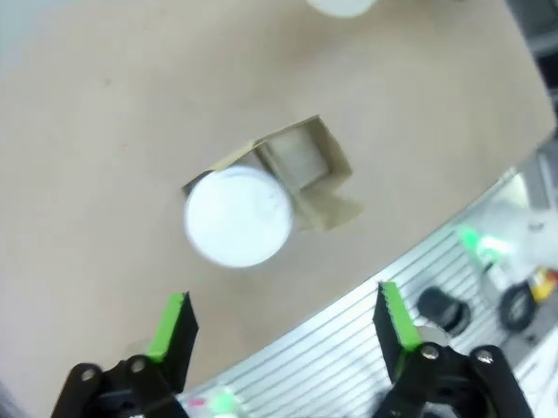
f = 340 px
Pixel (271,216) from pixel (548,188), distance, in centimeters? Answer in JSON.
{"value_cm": 185.3}
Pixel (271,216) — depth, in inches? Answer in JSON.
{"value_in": 11.7}
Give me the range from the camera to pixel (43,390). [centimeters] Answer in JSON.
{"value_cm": 43.7}
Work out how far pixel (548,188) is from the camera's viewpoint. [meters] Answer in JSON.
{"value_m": 1.448}
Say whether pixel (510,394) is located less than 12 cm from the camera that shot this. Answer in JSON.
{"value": true}
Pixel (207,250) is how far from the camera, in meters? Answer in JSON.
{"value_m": 0.295}
